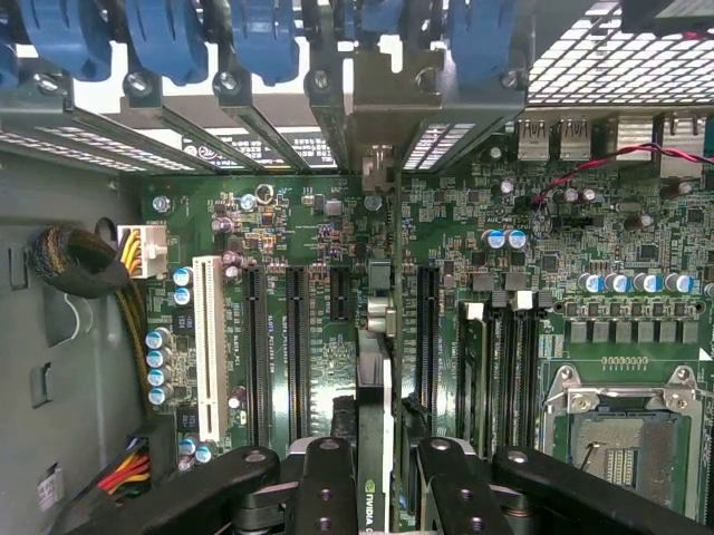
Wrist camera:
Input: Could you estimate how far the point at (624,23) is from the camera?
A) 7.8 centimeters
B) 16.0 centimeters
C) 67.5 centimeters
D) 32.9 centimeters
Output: A
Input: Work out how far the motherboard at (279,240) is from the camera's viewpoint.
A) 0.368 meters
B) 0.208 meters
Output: B
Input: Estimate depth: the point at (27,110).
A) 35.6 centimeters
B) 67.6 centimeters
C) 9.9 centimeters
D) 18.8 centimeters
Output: C
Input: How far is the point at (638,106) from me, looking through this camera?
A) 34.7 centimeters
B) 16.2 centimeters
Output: B
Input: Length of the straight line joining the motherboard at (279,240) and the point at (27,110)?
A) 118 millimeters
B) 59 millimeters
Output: A
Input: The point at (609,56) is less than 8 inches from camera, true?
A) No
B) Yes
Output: B
